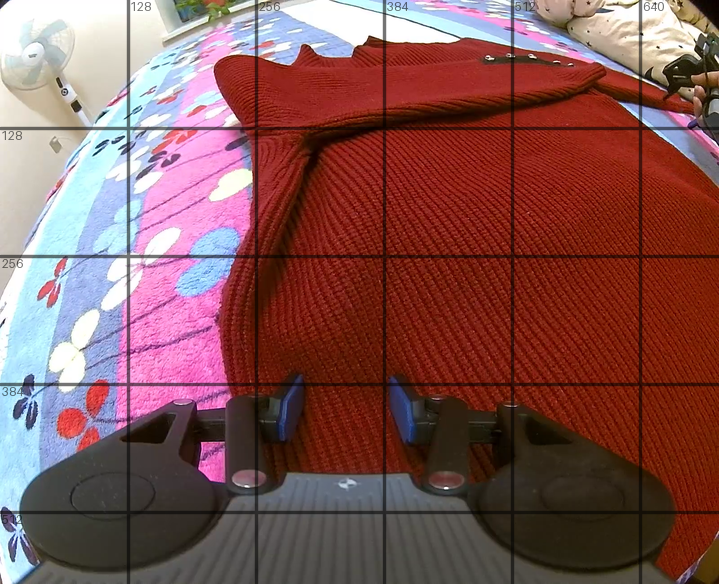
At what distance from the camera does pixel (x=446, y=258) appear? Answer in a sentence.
The depth of pixel (x=446, y=258) is 16.6 cm.
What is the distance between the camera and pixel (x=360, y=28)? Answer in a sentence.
From the lens, pixel (x=360, y=28) is about 55.4 cm away.
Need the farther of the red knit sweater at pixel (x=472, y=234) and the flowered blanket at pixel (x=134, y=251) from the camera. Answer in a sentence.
Seen from the camera, of the red knit sweater at pixel (x=472, y=234) and the flowered blanket at pixel (x=134, y=251) the further one is the flowered blanket.
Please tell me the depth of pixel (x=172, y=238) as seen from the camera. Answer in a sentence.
Along the camera's viewing axis, pixel (x=172, y=238) is 24.1 cm out.
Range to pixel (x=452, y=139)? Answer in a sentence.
The depth at pixel (x=452, y=139) is 22.6 cm.
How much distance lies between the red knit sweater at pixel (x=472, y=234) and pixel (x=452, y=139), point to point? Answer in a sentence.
Measured point to point, the red knit sweater at pixel (x=472, y=234) and pixel (x=452, y=139) are 10.5 cm apart.
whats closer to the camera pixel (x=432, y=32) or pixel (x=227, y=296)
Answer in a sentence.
Between pixel (x=227, y=296) and pixel (x=432, y=32), the nearer to the camera turns out to be pixel (x=227, y=296).
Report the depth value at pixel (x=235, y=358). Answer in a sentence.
Pixel (x=235, y=358) lies at roughly 15.0 cm from the camera.
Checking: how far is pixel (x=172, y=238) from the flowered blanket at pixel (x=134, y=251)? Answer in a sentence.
A string stretched from pixel (x=172, y=238) to the flowered blanket at pixel (x=134, y=251) would measure 4.2 cm.
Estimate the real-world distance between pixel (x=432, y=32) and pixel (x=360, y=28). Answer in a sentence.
A straight line from pixel (x=432, y=32) to pixel (x=360, y=28) would be 16.4 cm long.
